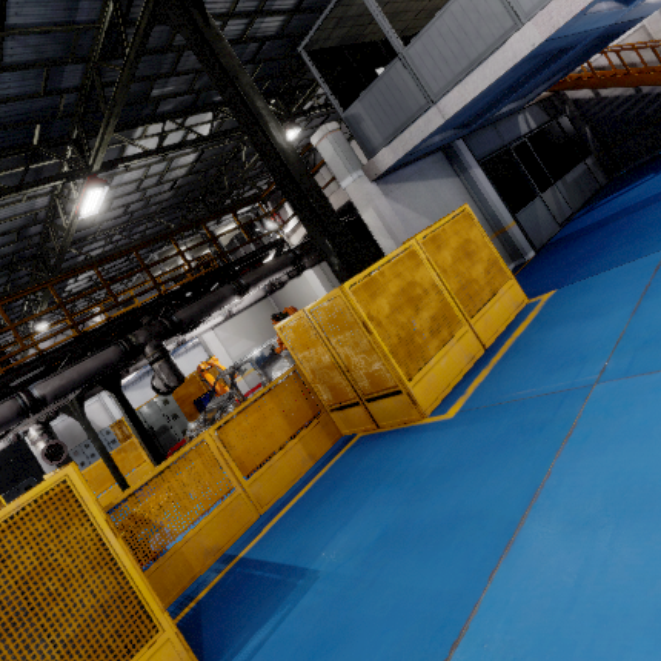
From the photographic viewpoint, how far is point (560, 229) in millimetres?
14799

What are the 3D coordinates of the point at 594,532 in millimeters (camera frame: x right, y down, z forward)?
(1767, 1335, 3540)

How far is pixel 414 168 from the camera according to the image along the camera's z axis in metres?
12.3

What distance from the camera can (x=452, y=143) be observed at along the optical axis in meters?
13.1

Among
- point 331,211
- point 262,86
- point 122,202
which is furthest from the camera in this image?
point 122,202

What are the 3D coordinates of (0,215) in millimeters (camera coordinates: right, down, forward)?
(-9695, -3405, 13797)

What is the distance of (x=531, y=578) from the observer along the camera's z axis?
3504 millimetres

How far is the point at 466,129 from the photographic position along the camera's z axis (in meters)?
12.4

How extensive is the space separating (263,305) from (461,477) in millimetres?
17047

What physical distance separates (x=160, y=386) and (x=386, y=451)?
18.8 feet

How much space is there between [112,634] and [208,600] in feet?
5.74

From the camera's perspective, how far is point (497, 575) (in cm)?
371

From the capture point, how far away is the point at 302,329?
8.13m

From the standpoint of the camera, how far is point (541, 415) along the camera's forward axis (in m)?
5.37

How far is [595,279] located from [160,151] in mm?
11355

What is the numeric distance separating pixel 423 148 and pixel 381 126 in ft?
4.41

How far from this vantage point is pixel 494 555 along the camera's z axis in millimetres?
3907

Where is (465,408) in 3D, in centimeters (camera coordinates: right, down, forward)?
(177, 99, 676)

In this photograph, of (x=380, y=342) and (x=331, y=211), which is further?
(x=331, y=211)

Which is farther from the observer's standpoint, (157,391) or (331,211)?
(157,391)

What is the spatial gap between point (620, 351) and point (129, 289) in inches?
522

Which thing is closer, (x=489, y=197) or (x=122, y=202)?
(x=489, y=197)

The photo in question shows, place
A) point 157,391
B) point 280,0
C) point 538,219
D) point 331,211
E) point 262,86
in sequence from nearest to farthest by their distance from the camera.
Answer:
point 331,211 < point 157,391 < point 280,0 < point 538,219 < point 262,86
